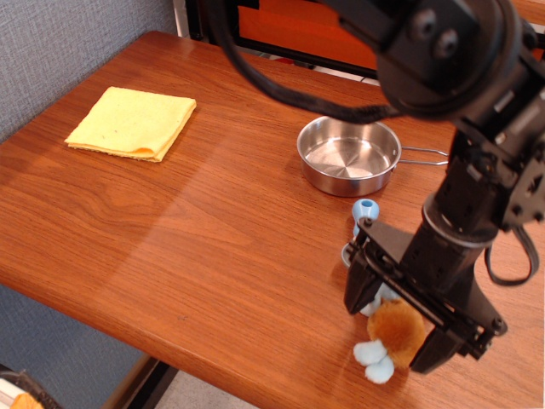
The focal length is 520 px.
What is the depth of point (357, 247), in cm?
33.3
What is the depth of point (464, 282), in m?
0.30
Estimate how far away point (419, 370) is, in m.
0.32
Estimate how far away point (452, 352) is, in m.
0.29
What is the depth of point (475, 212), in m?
0.25
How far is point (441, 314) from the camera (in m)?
0.30
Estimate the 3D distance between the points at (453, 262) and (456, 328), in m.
0.04
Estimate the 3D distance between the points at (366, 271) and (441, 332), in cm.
5.6
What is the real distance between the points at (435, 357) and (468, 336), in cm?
2.4
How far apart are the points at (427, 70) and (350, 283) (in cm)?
20.4
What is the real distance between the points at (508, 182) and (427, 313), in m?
0.10
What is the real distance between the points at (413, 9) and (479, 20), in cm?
2.4
